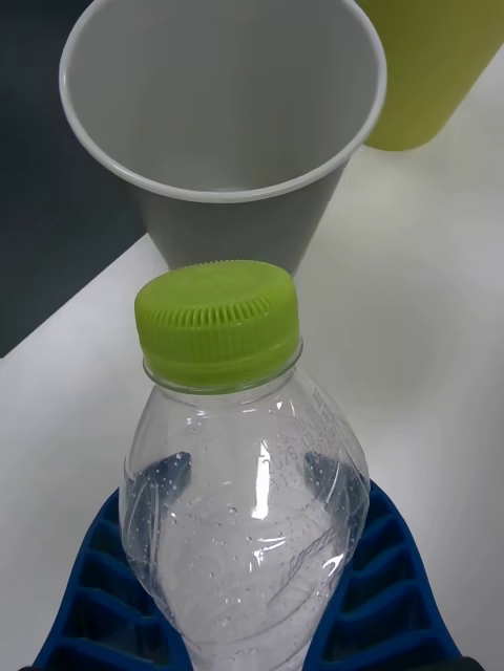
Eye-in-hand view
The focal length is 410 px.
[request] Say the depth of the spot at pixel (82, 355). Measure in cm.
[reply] 43.7 centimetres.
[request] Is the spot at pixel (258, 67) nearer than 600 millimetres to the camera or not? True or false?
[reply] True.
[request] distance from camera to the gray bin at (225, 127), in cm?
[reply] 42.5 centimetres.
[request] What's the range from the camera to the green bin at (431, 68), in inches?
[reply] 15.8 inches.
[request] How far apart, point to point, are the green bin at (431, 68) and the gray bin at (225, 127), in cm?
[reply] 21.0 centimetres.
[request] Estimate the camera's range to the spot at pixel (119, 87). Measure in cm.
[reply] 32.3 centimetres.
